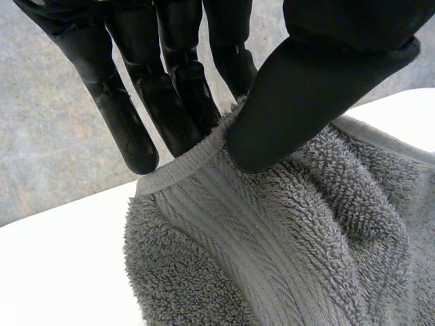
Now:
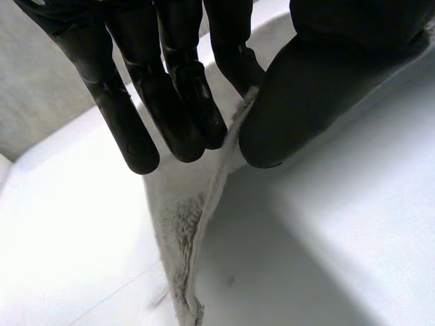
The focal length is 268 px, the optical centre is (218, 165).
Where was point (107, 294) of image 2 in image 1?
out of view
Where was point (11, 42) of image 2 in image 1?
[39, 122]
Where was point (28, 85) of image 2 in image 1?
[37, 162]
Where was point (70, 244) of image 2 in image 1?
out of view
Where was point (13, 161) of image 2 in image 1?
out of view
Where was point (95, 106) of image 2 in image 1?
[95, 195]
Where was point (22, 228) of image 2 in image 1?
out of view
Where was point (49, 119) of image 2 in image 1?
[44, 196]
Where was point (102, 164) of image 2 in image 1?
[74, 280]
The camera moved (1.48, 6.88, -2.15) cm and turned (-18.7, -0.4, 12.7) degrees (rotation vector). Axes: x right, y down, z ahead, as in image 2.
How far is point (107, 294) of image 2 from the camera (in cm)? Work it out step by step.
In image 1: out of view, so can't triangulate
Depth by eye ≈ 24.7 cm
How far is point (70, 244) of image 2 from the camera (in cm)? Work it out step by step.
In image 1: out of view, so can't triangulate
Depth by eye ≈ 30.7 cm
